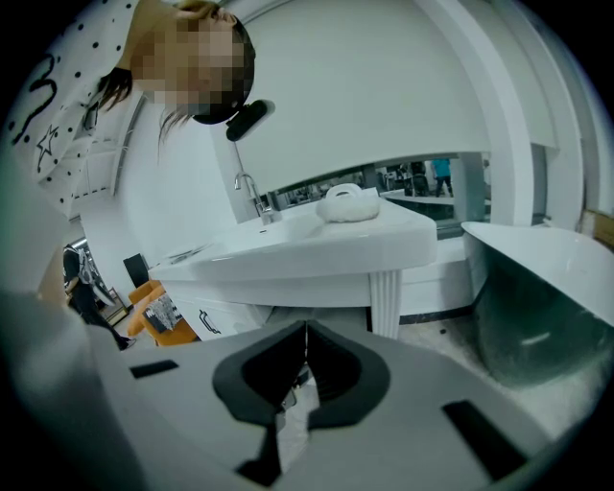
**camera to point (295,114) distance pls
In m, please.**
The camera is 0.644 meters from point (295,114).

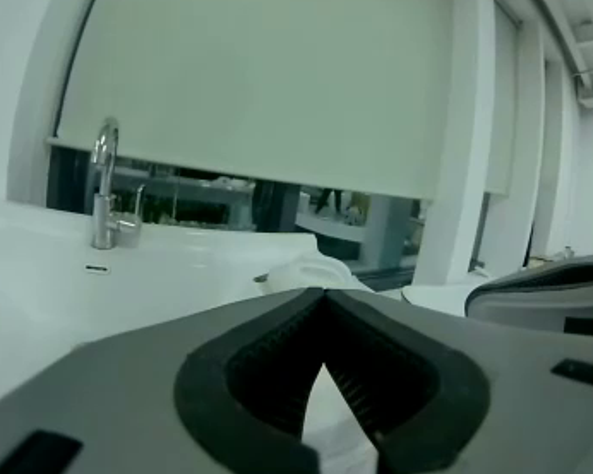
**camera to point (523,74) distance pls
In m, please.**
The camera is 1.348 meters from point (523,74).

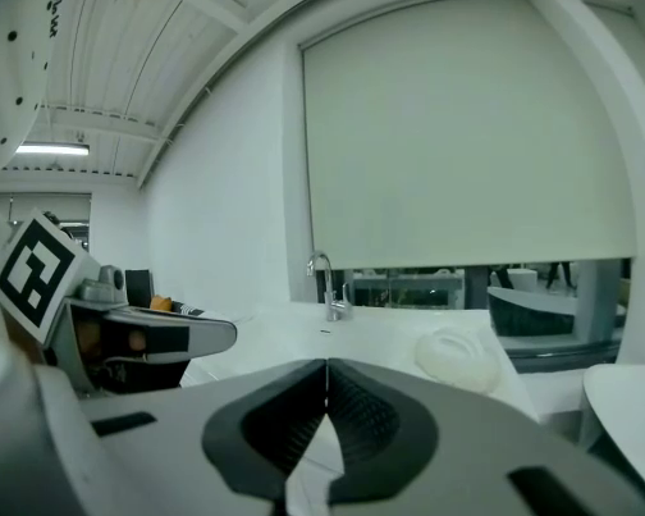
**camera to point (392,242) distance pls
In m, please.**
The camera is 0.786 meters from point (392,242).

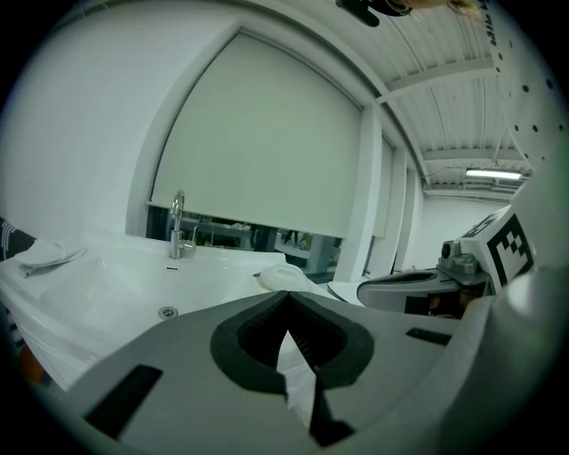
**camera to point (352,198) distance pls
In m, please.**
The camera is 1.263 meters from point (352,198).

